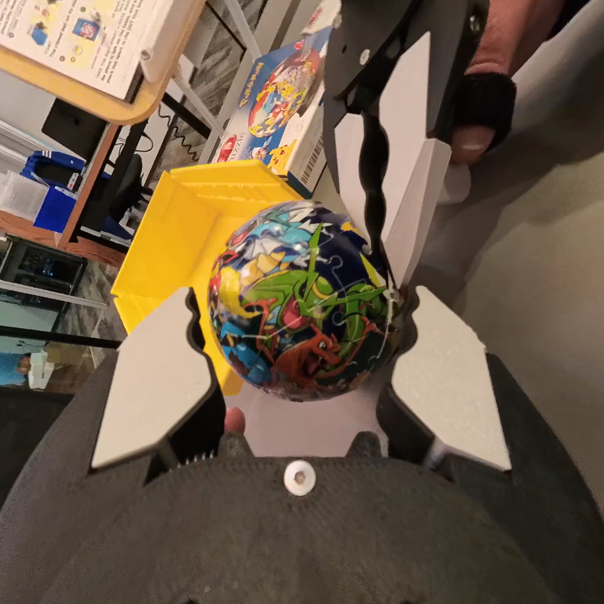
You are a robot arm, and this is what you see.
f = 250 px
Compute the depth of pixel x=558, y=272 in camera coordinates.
It's 5.9 in away.
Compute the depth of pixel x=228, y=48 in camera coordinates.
It's 128.6 in away.
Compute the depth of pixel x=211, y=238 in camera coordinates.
It's 17.7 in away.
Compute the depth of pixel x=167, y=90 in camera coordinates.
It's 148.7 in away.
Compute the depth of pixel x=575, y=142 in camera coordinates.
It's 6.4 in away.
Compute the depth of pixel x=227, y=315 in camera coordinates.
It's 5.0 in away.
